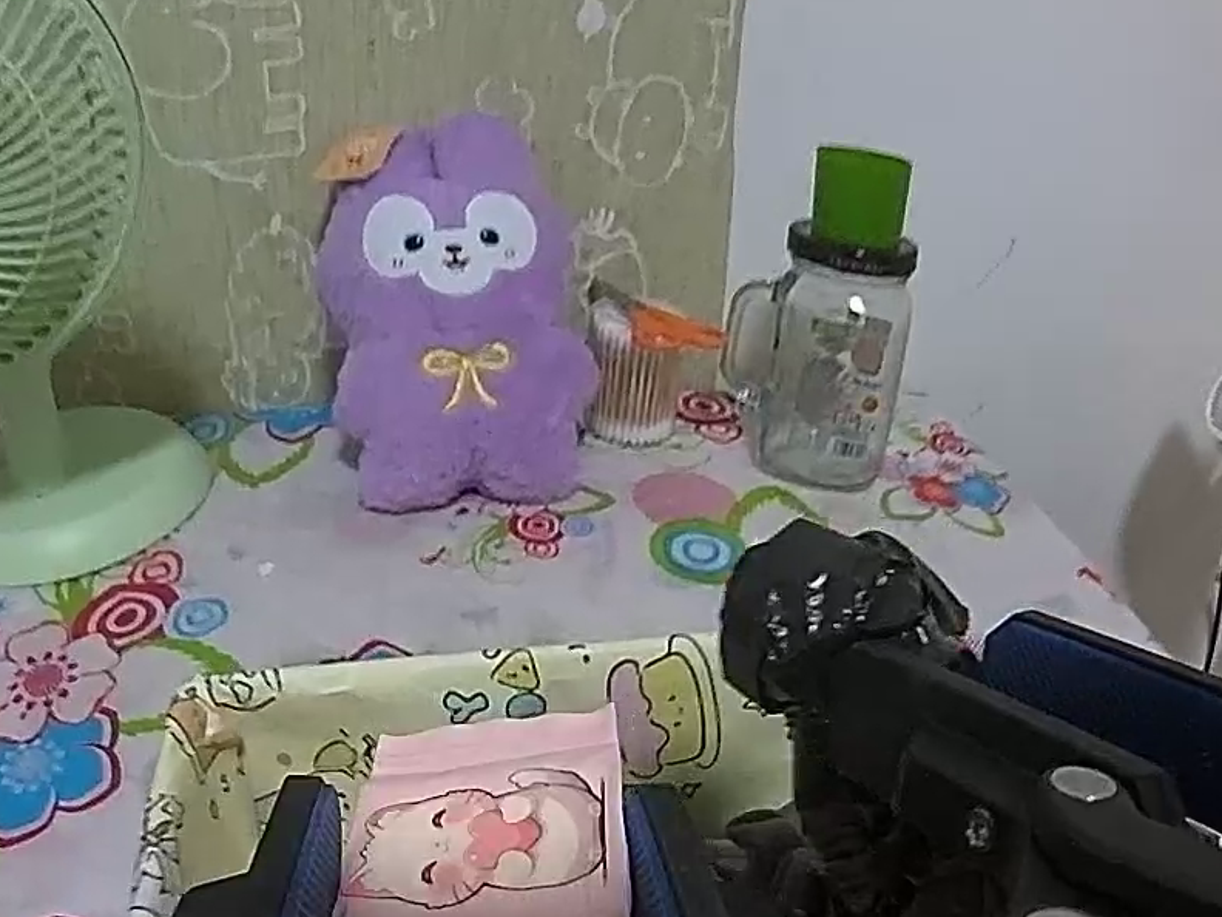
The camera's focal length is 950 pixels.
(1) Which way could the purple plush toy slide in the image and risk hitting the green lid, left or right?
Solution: Right.
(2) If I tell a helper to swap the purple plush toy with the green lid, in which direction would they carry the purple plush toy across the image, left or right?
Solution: Right.
